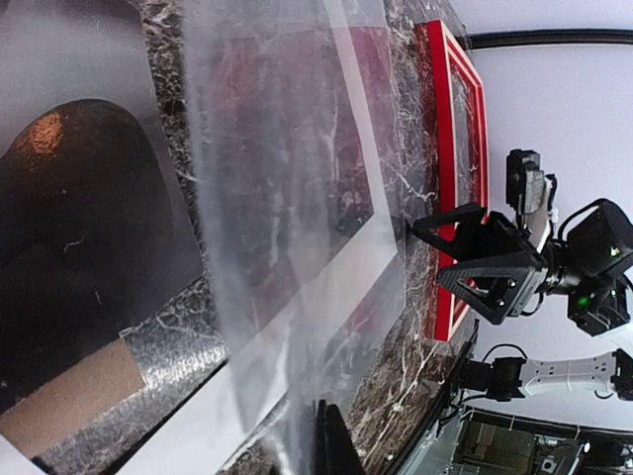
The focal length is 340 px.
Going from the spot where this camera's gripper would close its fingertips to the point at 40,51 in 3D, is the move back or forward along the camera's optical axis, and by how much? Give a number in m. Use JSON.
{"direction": "back", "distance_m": 0.019}

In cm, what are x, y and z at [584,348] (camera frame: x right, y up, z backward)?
(70.5, -28.1, -63.6)

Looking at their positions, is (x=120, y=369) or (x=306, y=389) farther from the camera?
(x=306, y=389)

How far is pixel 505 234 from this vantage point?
0.939 ft

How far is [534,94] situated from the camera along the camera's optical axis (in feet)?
2.13

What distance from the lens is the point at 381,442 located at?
325mm

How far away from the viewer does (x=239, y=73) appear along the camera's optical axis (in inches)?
5.68

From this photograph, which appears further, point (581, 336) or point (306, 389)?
point (581, 336)

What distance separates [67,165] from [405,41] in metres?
0.33

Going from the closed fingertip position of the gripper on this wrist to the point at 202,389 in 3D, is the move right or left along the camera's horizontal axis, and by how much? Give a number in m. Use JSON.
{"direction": "left", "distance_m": 0.051}

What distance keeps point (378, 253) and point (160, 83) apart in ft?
0.67

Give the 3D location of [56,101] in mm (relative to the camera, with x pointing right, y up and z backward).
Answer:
(-81, 44, -82)

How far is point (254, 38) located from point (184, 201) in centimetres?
9.1

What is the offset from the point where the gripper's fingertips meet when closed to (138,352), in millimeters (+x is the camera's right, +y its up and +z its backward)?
(-68, 10, -22)

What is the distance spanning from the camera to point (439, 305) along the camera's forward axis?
0.43m

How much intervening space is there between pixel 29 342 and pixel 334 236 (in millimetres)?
177

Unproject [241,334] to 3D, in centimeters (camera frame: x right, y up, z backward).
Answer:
(-3.2, -4.7, -15.8)

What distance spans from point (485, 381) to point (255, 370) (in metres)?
0.61

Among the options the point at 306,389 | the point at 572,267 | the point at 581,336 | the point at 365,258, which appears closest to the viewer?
the point at 306,389

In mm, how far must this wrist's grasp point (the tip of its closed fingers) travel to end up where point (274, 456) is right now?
125

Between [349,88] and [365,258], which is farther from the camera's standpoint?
[365,258]

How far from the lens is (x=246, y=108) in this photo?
0.15 m

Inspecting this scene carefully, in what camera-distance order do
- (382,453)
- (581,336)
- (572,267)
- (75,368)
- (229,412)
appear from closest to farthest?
(75,368), (229,412), (572,267), (382,453), (581,336)

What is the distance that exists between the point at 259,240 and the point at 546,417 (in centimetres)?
98.3

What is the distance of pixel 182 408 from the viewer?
131 millimetres

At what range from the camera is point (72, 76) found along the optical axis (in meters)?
0.09

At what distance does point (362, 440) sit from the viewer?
286 mm
